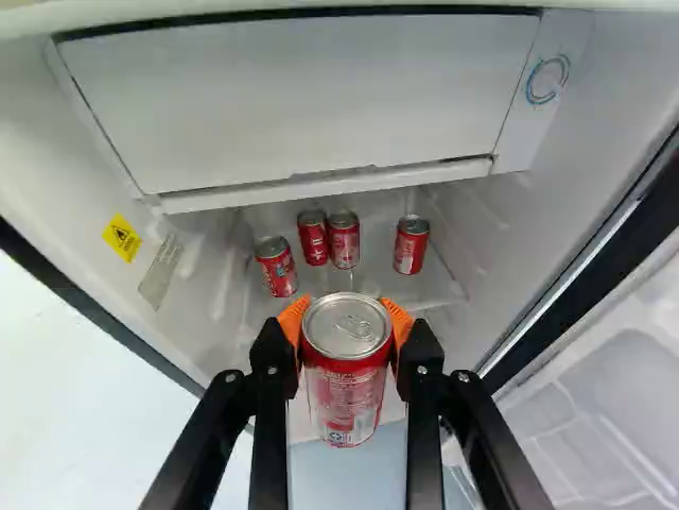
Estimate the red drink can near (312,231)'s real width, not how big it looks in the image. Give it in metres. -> 0.050 m
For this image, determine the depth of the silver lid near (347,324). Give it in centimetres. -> 16.0 cm
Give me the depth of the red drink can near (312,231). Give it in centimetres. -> 45.0 cm
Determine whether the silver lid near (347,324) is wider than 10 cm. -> nope
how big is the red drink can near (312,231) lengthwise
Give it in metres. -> 0.104 m
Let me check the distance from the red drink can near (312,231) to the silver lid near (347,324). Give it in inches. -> 12.4 in
